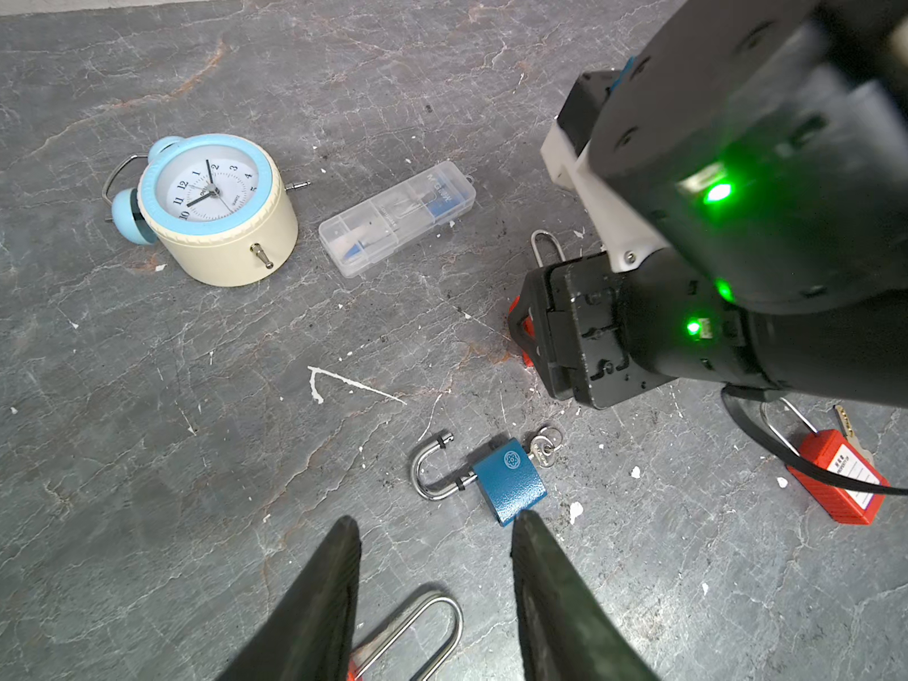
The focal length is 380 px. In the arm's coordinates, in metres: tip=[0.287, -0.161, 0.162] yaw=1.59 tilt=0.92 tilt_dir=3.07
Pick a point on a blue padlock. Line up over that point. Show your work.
Blue padlock: at (509, 480)
Spot straight below the gripper: (403, 528)
Gap right in the image ≈ 0.063 m
Gap up in the image ≈ 0.024 m
Image right, in the arm's axes = (cos(yaw), sin(yaw)) = (cos(1.59), sin(1.59)) = (-0.019, 1.000)
Image up, in the arm's axes = (-sin(yaw), cos(yaw)) = (-1.000, -0.019)
Move = gap right × image right + gap up × image up = 0.063 × (-0.019, 1.000) + 0.024 × (-1.000, -0.019) = (-0.025, 0.063) m
New position = tip + move = (0.287, -0.161) + (-0.025, 0.063) = (0.262, -0.098) m
Length of the move = √((-0.025)² + 0.063²) = 0.068 m
Lined up already (within 0.02 m)? 0.068 ≥ 0.02, so no
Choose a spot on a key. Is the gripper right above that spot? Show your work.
Key: at (542, 449)
Spot straight below the gripper: (403, 528)
Gap right in the image ≈ 0.091 m
Gap up in the image ≈ 0.043 m
Image right, in the arm's axes = (cos(yaw), sin(yaw)) = (cos(1.59), sin(1.59)) = (-0.019, 1.000)
Image up, in the arm's axes = (-sin(yaw), cos(yaw)) = (-1.000, -0.019)
Move = gap right × image right + gap up × image up = 0.091 × (-0.019, 1.000) + 0.043 × (-1.000, -0.019) = (-0.045, 0.090) m
New position = tip + move = (0.287, -0.161) + (-0.045, 0.090) = (0.242, -0.071) m
Length of the move = √((-0.045)² + 0.090²) = 0.101 m
Lined up (within 0.02 m)? 0.101 ≥ 0.02, so no
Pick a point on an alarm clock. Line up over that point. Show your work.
Alarm clock: at (211, 206)
Spot straight below the gripper: (403, 528)
Gap right in the image ≈ -0.125 m
Gap up in the image ≈ 0.166 m
Image right, in the arm's axes = (cos(yaw), sin(yaw)) = (cos(1.59), sin(1.59)) = (-0.019, 1.000)
Image up, in the arm's axes = (-sin(yaw), cos(yaw)) = (-1.000, -0.019)
Move = gap right × image right + gap up × image up = -0.125 × (-0.019, 1.000) + 0.166 × (-1.000, -0.019) = (-0.164, -0.128) m
New position = tip + move = (0.287, -0.161) + (-0.164, -0.128) = (0.123, -0.289) m
Length of the move = √((-0.164)² + (-0.128)²) = 0.208 m
Lined up already (within 0.02 m)? 0.208 ≥ 0.02, so no
